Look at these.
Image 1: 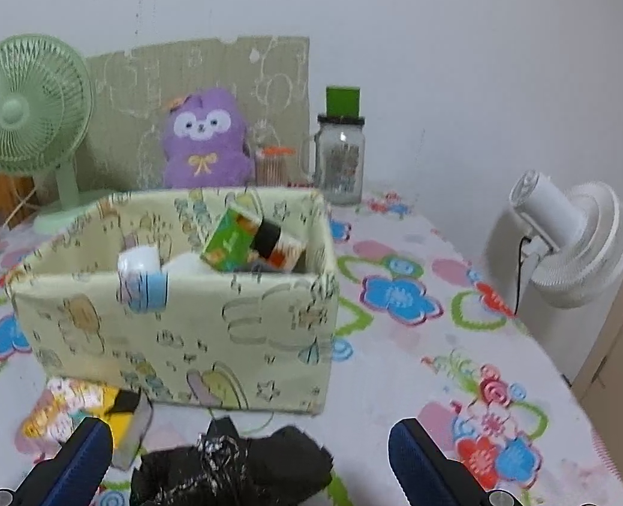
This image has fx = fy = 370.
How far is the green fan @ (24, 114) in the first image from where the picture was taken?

35cm.

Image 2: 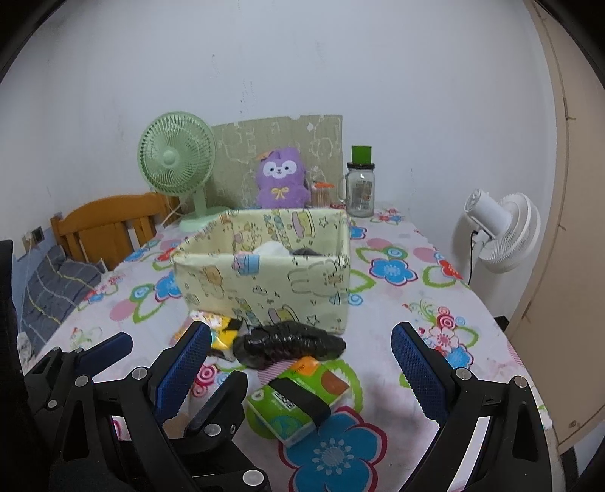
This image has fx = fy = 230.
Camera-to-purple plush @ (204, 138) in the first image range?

52cm.

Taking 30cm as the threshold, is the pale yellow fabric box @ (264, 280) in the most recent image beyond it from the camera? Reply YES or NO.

NO.

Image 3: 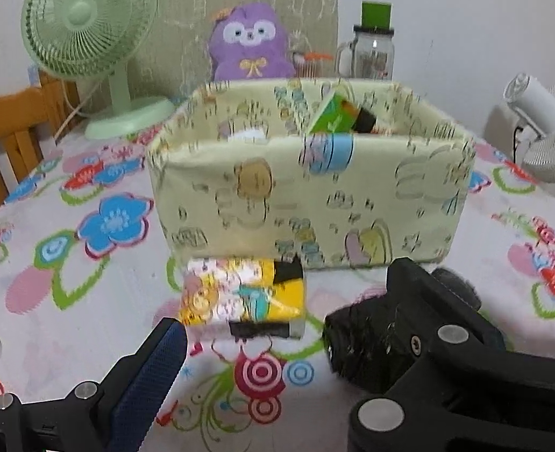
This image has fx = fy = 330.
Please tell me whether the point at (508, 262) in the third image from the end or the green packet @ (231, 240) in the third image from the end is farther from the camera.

The point at (508, 262) in the third image from the end.

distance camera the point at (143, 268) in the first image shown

26cm.

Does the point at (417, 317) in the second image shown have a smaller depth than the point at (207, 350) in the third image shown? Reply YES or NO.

NO.

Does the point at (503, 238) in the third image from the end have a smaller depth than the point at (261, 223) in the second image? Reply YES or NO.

NO.

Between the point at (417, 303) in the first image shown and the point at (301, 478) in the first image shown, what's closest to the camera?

The point at (301, 478) in the first image shown.

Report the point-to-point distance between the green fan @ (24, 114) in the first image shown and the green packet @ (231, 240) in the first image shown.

36cm.

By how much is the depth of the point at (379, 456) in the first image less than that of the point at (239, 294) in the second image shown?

5cm.

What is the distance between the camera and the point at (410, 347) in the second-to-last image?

9cm.

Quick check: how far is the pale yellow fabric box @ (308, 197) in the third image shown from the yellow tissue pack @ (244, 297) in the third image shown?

6cm.

